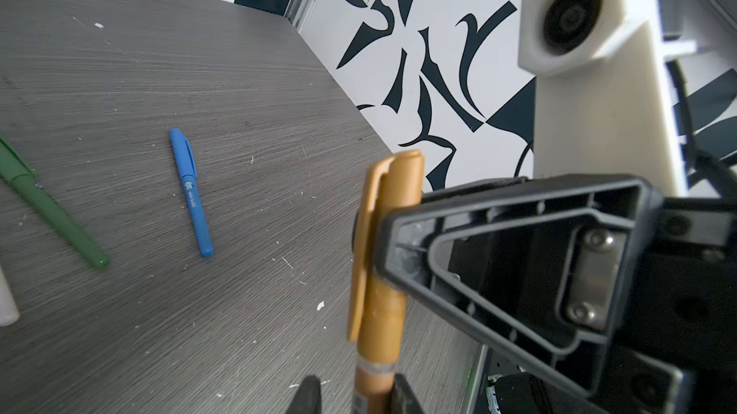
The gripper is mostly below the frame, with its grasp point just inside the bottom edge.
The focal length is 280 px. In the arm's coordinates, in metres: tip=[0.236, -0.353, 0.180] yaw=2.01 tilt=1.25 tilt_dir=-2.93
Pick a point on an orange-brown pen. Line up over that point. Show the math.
Orange-brown pen: at (370, 400)
Spot straight below the gripper: (348, 393)
Offset right in the image ≈ -0.003 m
Offset up in the image ≈ -0.005 m
Image right, in the arm's axes = (cos(yaw), sin(yaw)) = (cos(2.01), sin(2.01)) = (-0.425, 0.905)
Image up, in the arm's axes = (-sin(yaw), cos(yaw)) = (-0.905, -0.425)
Move = offset right · image right + offset up · image up = -0.003 · (-0.425, 0.905) + (-0.005) · (-0.905, -0.425) = (0.006, -0.001) m
New position = tip + move = (0.236, -0.353) + (0.006, -0.001) = (0.242, -0.354) m
Length of the move = √(0.006² + (-0.001)²) = 0.006 m
Lined up before the move (within 0.02 m)? 0.006 < 0.02, so yes
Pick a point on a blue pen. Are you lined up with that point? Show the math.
Blue pen: at (182, 153)
Spot straight below the gripper: (348, 393)
Offset right in the image ≈ -0.108 m
Offset up in the image ≈ 0.222 m
Image right, in the arm's axes = (cos(yaw), sin(yaw)) = (cos(2.01), sin(2.01)) = (-0.425, 0.905)
Image up, in the arm's axes = (-sin(yaw), cos(yaw)) = (-0.905, -0.425)
Move = offset right · image right + offset up · image up = -0.108 · (-0.425, 0.905) + 0.222 · (-0.905, -0.425) = (-0.155, -0.192) m
New position = tip + move = (0.236, -0.353) + (-0.155, -0.192) = (0.081, -0.545) m
Length of the move = √((-0.155)² + (-0.192)²) = 0.247 m
Lined up (within 0.02 m)? 0.247 ≥ 0.02, so no
